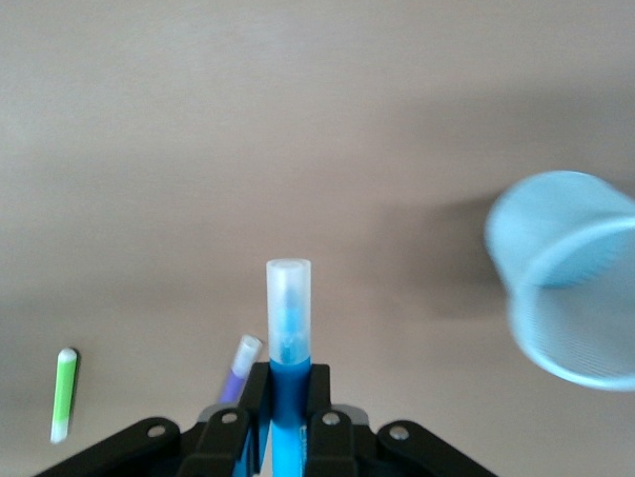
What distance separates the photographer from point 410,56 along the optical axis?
24.7cm

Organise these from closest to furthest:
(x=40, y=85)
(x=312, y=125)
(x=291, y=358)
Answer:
(x=291, y=358)
(x=312, y=125)
(x=40, y=85)

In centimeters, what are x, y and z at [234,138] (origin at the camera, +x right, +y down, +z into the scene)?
(-5.8, -7.1, 28.8)

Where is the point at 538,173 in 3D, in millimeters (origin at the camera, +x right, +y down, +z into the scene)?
(141, -42, 257)

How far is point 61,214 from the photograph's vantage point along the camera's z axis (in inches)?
13.49

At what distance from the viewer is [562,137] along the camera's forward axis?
0.25m

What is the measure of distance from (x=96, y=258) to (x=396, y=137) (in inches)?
10.72

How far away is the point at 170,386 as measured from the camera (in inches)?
15.54

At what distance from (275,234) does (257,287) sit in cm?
5.2

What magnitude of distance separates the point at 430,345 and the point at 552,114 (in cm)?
18.6

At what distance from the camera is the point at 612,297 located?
258 millimetres

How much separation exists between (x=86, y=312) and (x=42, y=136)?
161 millimetres

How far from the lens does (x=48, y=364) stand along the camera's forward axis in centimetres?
41.8

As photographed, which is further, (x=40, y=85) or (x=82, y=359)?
(x=82, y=359)

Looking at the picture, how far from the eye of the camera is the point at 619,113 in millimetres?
237

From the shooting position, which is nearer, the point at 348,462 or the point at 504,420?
the point at 348,462

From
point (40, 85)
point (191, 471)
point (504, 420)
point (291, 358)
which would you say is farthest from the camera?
point (504, 420)

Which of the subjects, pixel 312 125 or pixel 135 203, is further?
pixel 135 203

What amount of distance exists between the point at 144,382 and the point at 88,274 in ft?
0.40

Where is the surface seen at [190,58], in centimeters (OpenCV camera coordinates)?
(-8.5, -12.1, 27.3)

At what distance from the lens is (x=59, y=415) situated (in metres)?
0.43

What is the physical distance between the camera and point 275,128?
28.0 centimetres

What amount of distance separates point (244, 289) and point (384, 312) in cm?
11.5
